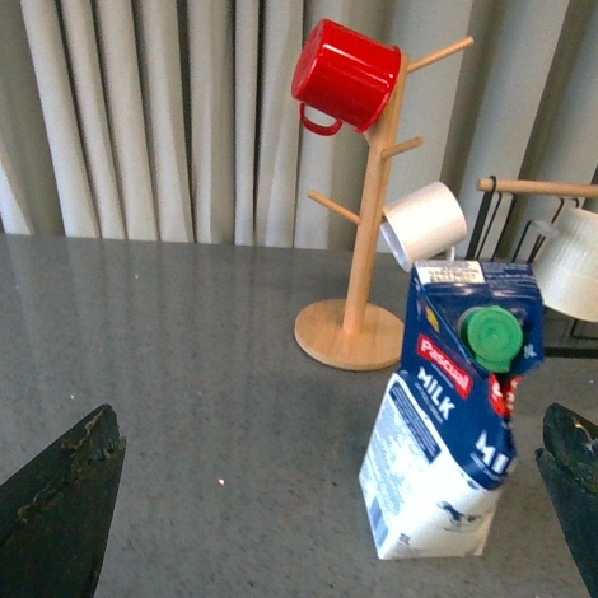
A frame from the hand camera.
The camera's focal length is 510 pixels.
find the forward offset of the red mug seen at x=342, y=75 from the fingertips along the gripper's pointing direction 351 millimetres more.
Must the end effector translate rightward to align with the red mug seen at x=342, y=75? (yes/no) yes
